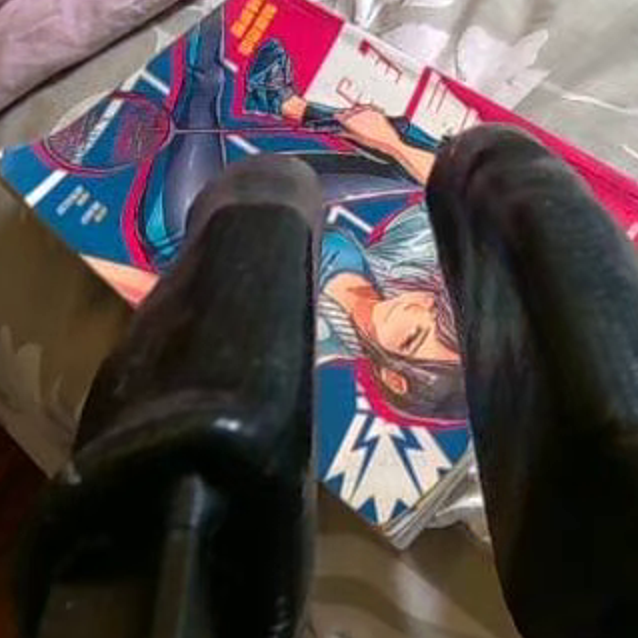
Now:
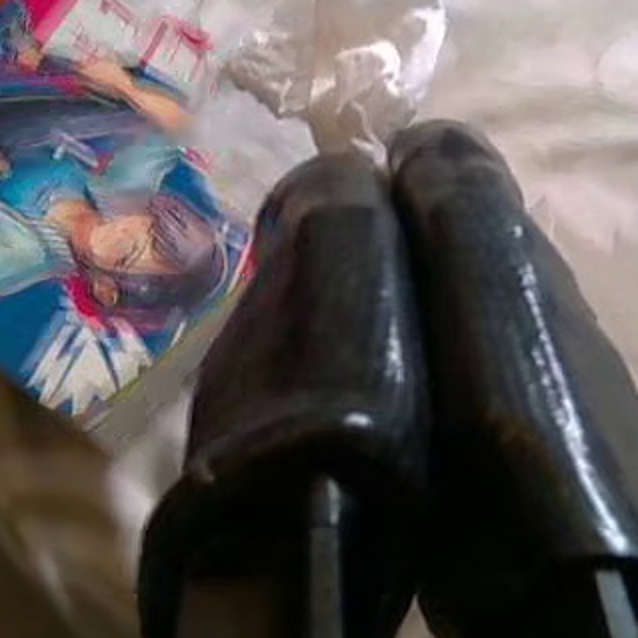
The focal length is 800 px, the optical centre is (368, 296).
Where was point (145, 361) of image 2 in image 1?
[442, 462]
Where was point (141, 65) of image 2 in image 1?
[406, 115]
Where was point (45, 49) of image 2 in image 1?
[307, 96]
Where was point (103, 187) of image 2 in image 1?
[380, 257]
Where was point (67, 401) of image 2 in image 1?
[369, 501]
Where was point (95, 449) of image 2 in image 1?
[383, 539]
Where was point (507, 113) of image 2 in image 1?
out of view
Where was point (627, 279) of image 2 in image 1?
out of view
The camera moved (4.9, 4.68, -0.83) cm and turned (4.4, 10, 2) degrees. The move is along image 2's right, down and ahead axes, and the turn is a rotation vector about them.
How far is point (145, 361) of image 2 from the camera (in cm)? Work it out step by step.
In image 1: (442, 462)
Lens distortion: small
Corrected for the turn = (442, 462) rotated by (-4.4, -10, -2) degrees = (309, 527)
Parallax in y = 527 - 361 = 166 px
Pixels from centre = 527 - 296 = 231 px
Depth = (focal length * move down - pixels from centre * move ahead) / parallax = (800 * 4.68 - 231 * (-0.83)) / 166 = (3744 - (-191.73)) / 166 = 3935.73 / 166 = 23.7 cm
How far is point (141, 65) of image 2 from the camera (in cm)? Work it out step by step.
In image 1: (406, 115)
Lens distortion: small
Corrected for the turn = (406, 115) rotated by (-4.4, -10, -2) degrees = (261, 179)
Parallax in x = 261 - 141 = 120 px
Pixels from centre = 261 - 368 = -107 px
Depth = (focal length * move right - pixels from centre * move ahead) / parallax = (800 * 4.9 - (-107) * (-0.83)) / 120 = (3920 - 88.81) / 120 = 3831.19 / 120 = 31.9 cm
